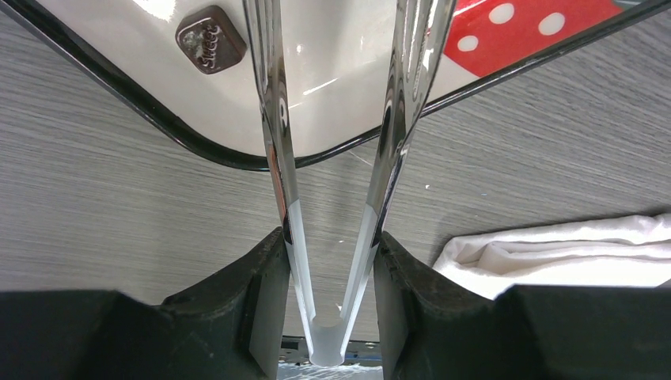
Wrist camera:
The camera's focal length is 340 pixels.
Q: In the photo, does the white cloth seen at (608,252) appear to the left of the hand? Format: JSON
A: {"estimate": false}
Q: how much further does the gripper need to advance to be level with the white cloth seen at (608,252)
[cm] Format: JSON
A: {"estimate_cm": 3.5}
